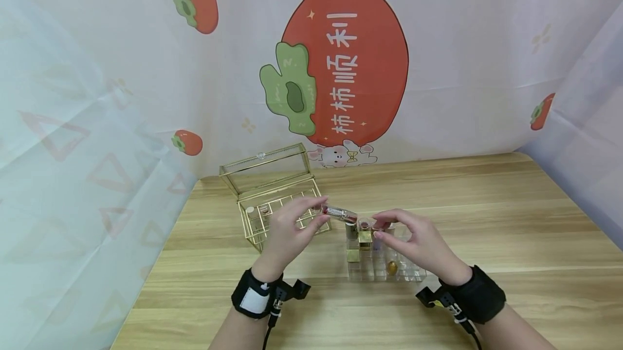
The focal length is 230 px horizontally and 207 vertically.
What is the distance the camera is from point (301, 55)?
435mm

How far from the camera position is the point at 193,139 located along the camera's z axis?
571 mm

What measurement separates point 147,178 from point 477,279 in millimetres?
727

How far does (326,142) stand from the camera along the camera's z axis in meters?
0.647

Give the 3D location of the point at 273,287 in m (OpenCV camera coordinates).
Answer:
(-0.065, 0.184, 0.337)

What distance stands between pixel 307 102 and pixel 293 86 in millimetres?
49

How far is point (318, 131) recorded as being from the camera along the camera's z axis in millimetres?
630

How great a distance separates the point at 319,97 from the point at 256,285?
453 mm

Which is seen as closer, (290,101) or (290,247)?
(290,247)

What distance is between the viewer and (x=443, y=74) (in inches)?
17.78

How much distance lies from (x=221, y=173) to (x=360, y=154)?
0.378 metres

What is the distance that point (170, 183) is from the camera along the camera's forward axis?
661mm

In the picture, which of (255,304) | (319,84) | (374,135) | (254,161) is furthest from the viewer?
(374,135)

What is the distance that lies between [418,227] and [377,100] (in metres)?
0.324

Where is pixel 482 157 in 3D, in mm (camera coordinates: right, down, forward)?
(463, -53, 642)

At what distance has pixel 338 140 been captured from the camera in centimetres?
62.8

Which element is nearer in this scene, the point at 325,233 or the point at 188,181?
the point at 325,233

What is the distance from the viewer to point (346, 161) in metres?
0.689

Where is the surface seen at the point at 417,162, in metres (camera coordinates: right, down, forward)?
(0.294, -0.041, 0.674)

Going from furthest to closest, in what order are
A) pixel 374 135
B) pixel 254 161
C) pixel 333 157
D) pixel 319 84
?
pixel 333 157 → pixel 374 135 → pixel 319 84 → pixel 254 161

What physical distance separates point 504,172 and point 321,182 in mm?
486

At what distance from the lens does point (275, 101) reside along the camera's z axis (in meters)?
0.525

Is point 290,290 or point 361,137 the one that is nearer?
point 290,290
